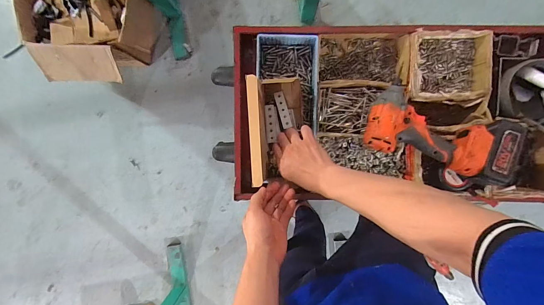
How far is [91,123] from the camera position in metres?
1.291

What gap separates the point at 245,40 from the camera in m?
0.618

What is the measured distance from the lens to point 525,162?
624mm

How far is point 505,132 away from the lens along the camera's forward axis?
1.685 feet

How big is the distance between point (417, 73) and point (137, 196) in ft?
3.964

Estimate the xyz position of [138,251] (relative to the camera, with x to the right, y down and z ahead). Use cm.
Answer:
(-60.1, 44.8, 130.7)

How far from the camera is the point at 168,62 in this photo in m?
1.274

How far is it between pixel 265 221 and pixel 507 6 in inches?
60.55

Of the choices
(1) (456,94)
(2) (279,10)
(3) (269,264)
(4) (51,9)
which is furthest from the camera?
(2) (279,10)

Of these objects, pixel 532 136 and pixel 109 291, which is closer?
pixel 532 136

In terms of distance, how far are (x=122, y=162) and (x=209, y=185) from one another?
0.409 meters

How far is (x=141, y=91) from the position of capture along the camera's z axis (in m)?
1.284

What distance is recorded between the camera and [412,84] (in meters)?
0.578

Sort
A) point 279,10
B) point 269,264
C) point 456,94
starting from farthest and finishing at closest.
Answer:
point 279,10
point 456,94
point 269,264

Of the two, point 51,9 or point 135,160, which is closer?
point 51,9

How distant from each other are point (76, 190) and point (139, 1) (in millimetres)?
856

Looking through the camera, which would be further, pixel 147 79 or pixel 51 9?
pixel 147 79

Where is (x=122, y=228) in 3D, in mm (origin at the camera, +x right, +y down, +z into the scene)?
(-672, 341, 1306)

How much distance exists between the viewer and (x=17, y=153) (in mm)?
1294

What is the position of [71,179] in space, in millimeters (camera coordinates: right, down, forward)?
(-892, 119, 1289)

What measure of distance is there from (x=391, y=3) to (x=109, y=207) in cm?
154.5

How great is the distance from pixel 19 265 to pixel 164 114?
96.8 centimetres

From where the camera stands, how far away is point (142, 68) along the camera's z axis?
1266 mm
